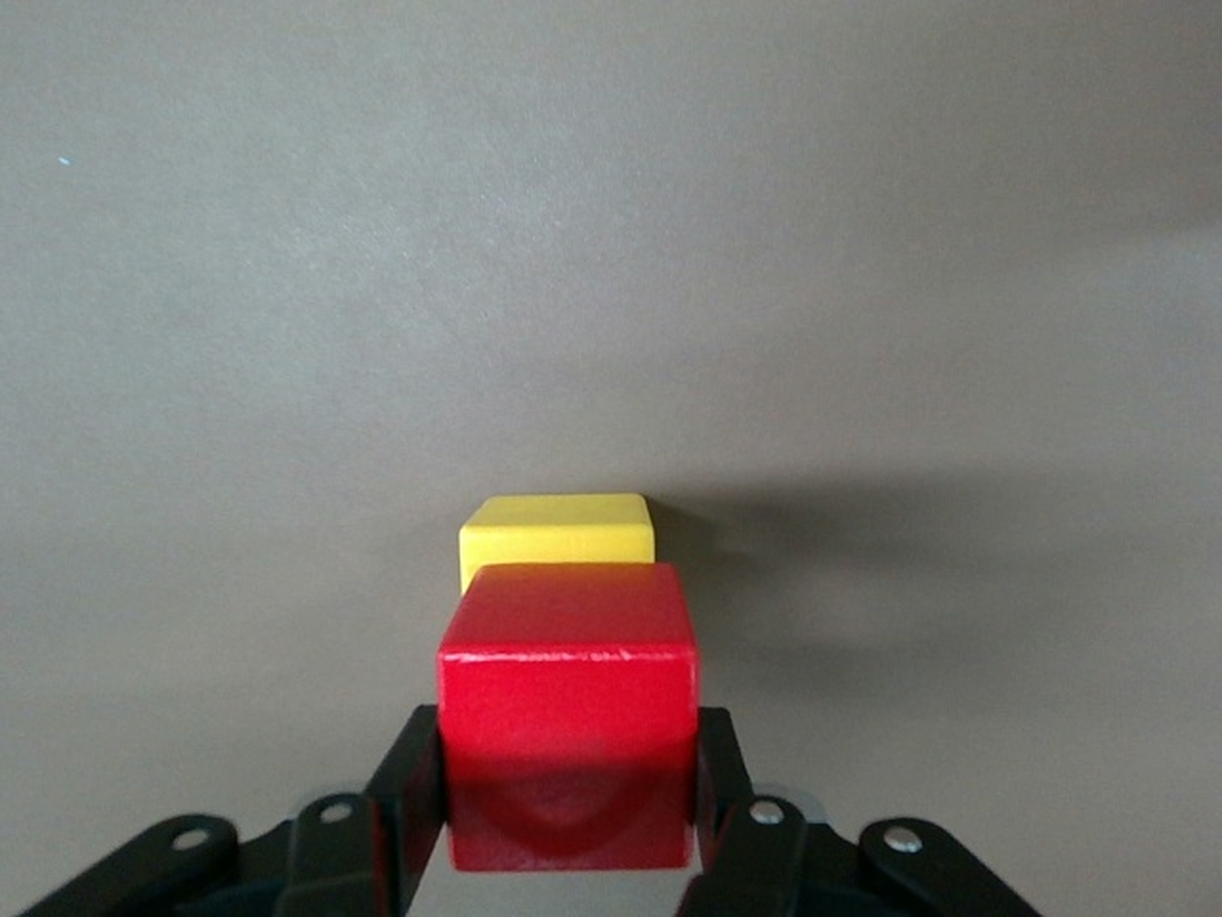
What's the actual width across the red block? Measure in inches. Just the number.
Answer:
2.0
Of the red block and the yellow cube, which one is farther from the camera?
Answer:
yellow cube
